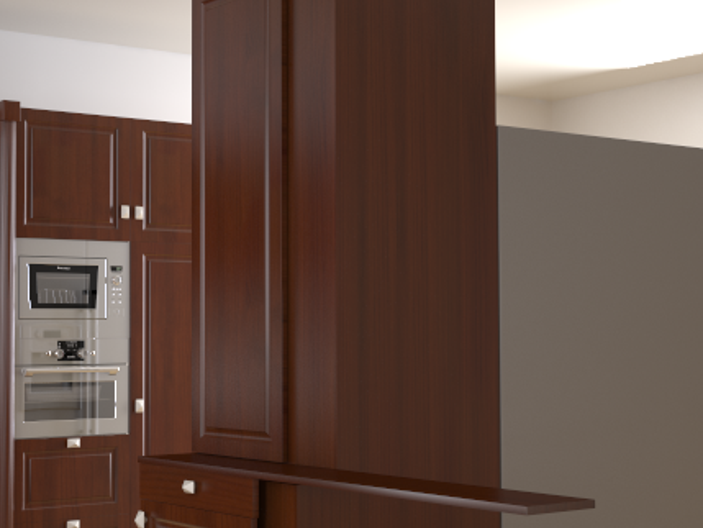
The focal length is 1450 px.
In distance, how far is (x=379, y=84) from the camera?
3924mm

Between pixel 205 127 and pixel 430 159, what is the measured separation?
0.75 metres

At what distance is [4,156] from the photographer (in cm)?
545

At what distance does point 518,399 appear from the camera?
4.17 metres

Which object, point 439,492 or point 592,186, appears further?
point 592,186

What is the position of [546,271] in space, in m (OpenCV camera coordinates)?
(0.58, 0.02, 4.26)

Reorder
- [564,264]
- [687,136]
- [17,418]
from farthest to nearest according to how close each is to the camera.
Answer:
[687,136], [17,418], [564,264]

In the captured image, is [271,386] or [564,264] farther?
[564,264]

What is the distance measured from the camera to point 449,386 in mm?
4019

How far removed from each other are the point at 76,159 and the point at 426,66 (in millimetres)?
2108

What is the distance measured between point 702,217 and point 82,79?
9.62 feet

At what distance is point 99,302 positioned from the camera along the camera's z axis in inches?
226

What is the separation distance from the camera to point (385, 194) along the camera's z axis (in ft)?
12.9

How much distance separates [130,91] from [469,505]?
3.87 m

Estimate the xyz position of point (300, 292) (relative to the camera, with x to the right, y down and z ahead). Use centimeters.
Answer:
(-14, 8, 395)

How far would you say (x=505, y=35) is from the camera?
625 centimetres

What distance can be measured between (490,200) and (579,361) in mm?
580

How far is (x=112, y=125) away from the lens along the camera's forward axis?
228 inches

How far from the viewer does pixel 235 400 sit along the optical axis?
4167mm

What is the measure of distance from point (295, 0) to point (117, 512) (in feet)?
8.32

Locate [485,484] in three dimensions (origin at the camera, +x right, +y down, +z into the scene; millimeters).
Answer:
(381, 623, 4083)

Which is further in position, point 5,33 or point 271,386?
point 5,33

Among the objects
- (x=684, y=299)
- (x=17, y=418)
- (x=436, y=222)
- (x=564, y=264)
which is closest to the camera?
(x=436, y=222)
